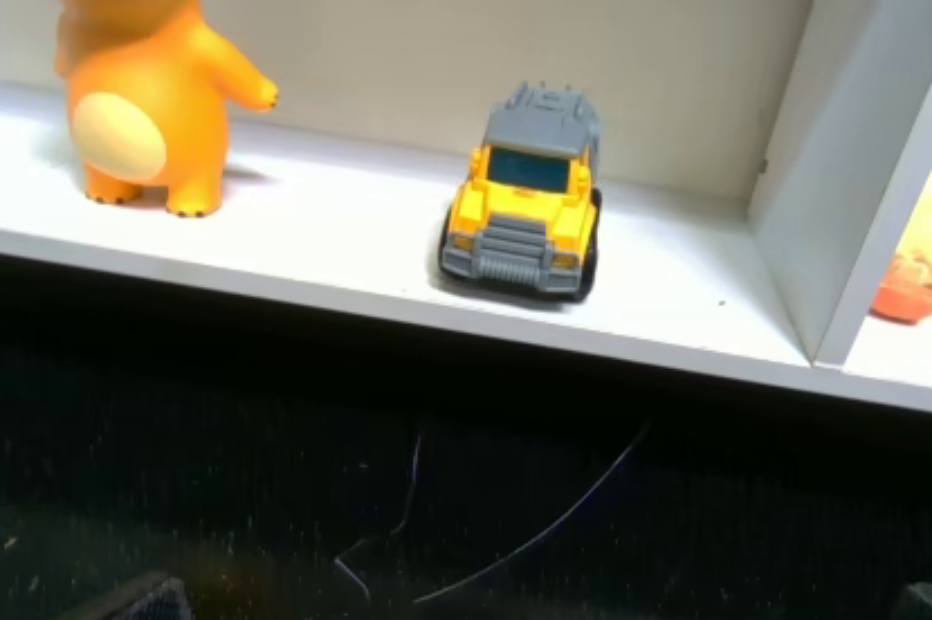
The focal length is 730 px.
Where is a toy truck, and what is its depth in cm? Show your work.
Position in the image: (522, 223)
Opposite edges: (513, 286), (545, 91)
Size in pixels = sqrt((545 - 513)^2 + (286 - 91)^2) = 198 px
True size ≈ 8.3 cm
Distance from the camera = focal length * true size / size in pixels = 730 * 8.3 / 198 = 30.6 cm
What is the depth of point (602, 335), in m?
0.298
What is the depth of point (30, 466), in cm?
32.6
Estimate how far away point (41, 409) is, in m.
0.359
